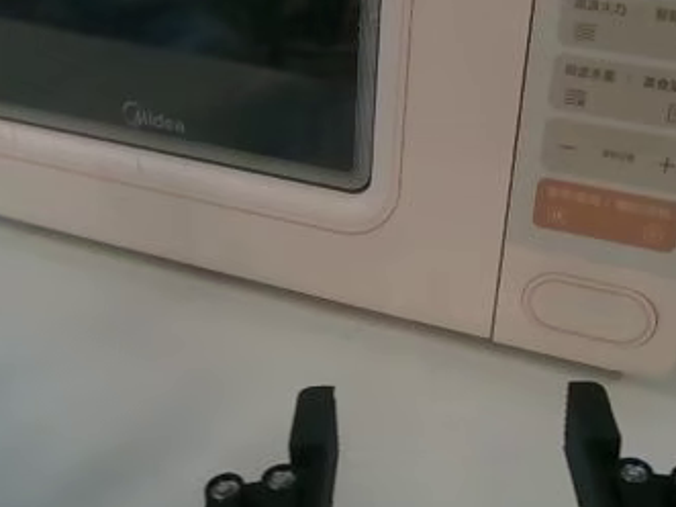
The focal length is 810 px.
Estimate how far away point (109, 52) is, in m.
0.388
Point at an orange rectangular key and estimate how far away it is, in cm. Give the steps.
Pixel: (607, 213)
Edges: (602, 240), (612, 190)
Apparent size = sqrt((612 - 602)**2 + (240 - 190)**2) = 51 px
Actual size ~ 2.2 cm
Distance = focal length * actual size / apparent size = 810 * 2.2 / 51 = 34.9 cm
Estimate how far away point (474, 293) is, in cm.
36.4
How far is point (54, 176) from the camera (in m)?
0.421
